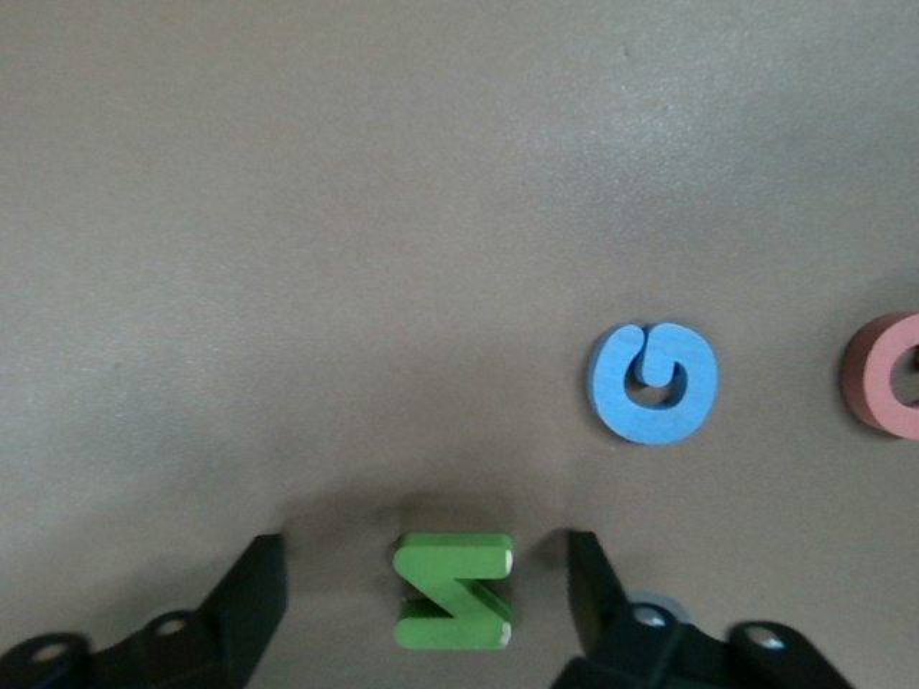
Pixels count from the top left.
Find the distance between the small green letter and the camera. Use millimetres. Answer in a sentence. In camera coordinates, the small green letter has a depth of 150 millimetres.
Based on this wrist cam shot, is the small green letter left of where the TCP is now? nope
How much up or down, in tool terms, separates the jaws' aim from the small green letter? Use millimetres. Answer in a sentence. Viewed through the wrist-mounted camera, the small green letter is displaced vertically from the gripper's boresight by 12 millimetres down.
